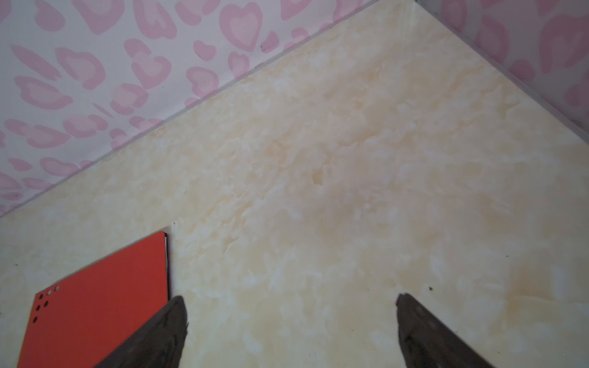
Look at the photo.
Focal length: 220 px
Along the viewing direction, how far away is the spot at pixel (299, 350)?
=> 209 mm
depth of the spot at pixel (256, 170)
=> 307 mm
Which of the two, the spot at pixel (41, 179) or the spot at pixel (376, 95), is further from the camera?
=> The spot at pixel (41, 179)
